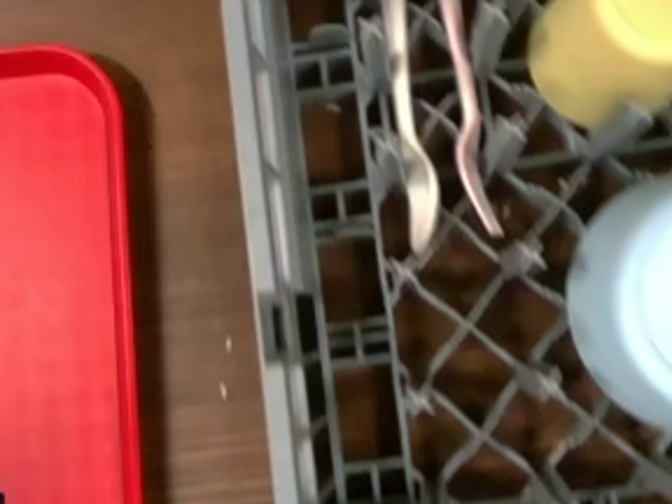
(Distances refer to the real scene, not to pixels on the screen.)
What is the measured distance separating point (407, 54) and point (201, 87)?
12.2 centimetres

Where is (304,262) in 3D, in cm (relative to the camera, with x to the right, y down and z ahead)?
(-1.5, 0.5, 36.4)

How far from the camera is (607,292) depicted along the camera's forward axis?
0.997 ft

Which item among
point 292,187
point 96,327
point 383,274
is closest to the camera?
point 292,187

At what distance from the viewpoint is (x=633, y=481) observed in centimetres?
36.8

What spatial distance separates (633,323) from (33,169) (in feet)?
1.067

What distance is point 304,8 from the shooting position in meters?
0.418

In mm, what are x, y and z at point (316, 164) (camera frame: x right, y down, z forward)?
(-10, -48, 411)

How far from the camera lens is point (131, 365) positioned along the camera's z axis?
0.404 metres

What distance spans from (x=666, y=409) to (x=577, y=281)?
0.065 metres

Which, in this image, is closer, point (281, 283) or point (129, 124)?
point (281, 283)

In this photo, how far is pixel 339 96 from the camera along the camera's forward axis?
0.403 meters

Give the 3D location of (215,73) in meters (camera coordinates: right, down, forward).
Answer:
(-0.066, -0.100, 0.423)

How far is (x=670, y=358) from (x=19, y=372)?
33.0 cm

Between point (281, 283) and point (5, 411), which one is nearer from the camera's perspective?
point (281, 283)

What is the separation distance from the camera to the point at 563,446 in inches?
14.60

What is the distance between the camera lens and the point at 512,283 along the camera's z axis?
385mm

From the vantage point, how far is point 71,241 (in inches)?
16.65

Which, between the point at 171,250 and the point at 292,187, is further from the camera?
the point at 171,250

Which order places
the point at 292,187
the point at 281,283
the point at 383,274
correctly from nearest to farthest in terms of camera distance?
1. the point at 281,283
2. the point at 292,187
3. the point at 383,274

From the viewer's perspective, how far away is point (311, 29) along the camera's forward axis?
41.6cm

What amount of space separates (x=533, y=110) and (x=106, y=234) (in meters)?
0.238

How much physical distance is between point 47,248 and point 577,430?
0.976ft
